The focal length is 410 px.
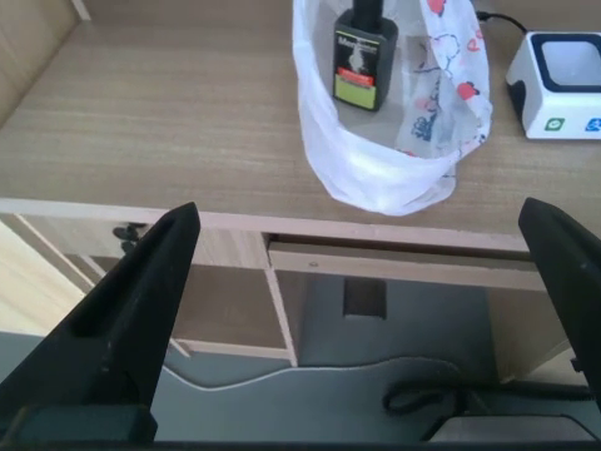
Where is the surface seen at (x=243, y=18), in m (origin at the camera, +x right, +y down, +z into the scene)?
(-0.083, -0.299, 0.613)

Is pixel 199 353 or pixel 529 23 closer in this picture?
pixel 529 23

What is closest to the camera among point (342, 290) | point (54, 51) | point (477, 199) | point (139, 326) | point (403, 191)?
point (139, 326)

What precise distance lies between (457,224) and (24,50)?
0.558m

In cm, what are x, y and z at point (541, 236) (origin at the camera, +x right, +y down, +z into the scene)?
(6.6, 0.3, 11.2)

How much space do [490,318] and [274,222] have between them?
86.3cm

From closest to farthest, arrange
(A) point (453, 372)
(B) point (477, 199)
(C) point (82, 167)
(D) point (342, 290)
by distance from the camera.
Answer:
(B) point (477, 199), (C) point (82, 167), (A) point (453, 372), (D) point (342, 290)

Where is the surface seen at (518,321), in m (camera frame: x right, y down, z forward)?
(0.471, 0.209, 0.883)

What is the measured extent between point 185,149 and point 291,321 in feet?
1.487

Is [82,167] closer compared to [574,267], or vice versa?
[574,267]

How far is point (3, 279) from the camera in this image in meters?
0.723

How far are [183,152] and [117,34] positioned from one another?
10.35 inches

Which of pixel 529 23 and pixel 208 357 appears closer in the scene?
pixel 529 23

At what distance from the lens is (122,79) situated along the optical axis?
21.22 inches

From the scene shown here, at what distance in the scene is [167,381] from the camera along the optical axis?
101.5cm

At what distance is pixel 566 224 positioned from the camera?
10.7 cm

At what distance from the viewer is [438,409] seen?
947mm

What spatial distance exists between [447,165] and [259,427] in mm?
807

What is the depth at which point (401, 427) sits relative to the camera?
3.042 feet

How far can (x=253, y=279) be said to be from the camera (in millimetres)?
1016

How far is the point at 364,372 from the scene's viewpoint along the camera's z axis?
1.001 metres

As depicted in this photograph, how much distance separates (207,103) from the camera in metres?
0.507

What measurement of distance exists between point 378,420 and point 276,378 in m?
0.257
